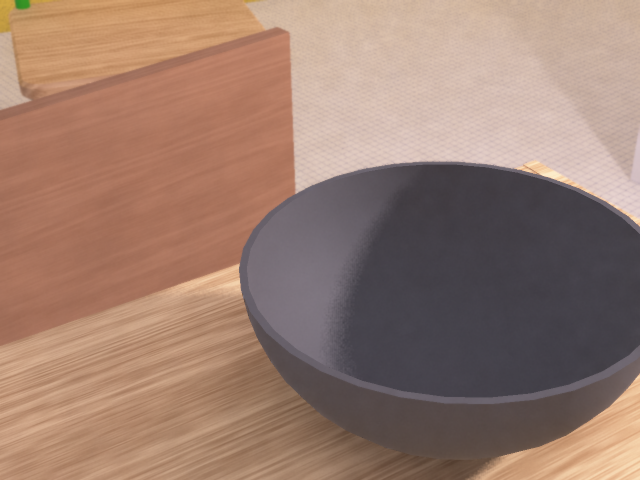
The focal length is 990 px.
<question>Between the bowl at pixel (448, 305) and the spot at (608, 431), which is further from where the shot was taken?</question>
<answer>The bowl at pixel (448, 305).</answer>
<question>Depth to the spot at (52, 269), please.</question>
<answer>36.2 inches.</answer>
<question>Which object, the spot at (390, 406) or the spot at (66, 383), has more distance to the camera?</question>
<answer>The spot at (66, 383).</answer>
